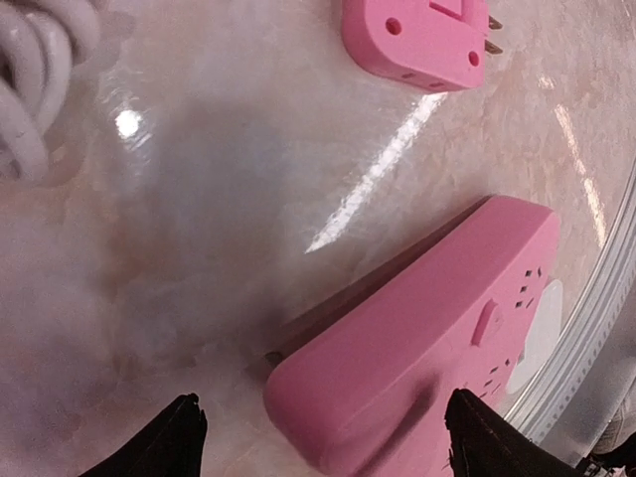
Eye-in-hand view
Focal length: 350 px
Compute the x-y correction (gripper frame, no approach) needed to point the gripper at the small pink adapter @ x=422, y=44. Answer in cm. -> 3.2 to the right; 10.0 up
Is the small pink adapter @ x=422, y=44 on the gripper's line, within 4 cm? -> no
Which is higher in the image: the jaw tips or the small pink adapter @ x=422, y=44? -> the small pink adapter @ x=422, y=44
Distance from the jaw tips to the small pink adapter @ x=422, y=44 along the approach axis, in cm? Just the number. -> 5.2
